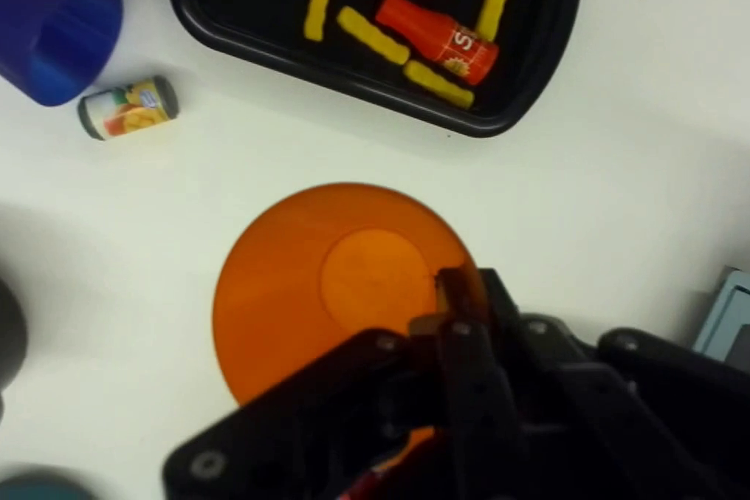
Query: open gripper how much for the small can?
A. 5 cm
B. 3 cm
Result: B
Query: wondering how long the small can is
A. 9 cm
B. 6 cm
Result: B
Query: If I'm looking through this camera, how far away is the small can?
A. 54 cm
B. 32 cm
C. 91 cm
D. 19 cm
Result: B
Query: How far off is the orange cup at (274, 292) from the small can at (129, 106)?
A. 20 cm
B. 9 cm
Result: A
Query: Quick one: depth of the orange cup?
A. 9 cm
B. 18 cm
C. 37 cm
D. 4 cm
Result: B
